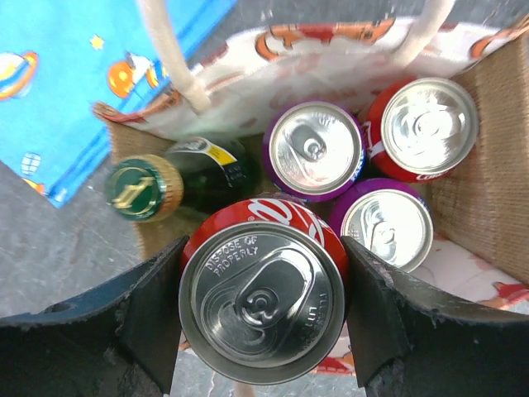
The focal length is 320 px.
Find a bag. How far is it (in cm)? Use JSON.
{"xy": [267, 69], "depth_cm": 18.7}
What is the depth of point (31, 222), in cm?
33.2
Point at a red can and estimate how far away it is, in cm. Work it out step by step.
Pixel: (421, 126)
Opposite edges: (418, 80), (423, 181)
Span in pixels = √((423 - 418)² + (181 - 80)²) = 101 px
Actual span ≈ 5.9 cm
Depth = focal length × actual span / span in pixels = 320 × 5.9 / 101 = 18.7 cm
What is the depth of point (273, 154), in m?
0.196
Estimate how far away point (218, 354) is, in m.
0.109
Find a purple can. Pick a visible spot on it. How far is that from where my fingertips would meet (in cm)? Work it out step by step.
Where the fingertips would meet: at (264, 239), depth ≈ 14.9 cm
Purple can: at (312, 145), depth ≈ 19.2 cm
Forward = object depth - fingertip depth = 19.2 - 14.9 = 4.3 cm
Right of the fingertips ≈ 2.8 cm
Down from the fingertips ≈ -5.1 cm
Straight-line distance = √(forward² + right² + down²) = √(4.3² + 2.8² + (-5.1)²) = 7.2 cm
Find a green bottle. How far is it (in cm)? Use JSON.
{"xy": [202, 174], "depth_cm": 17.5}
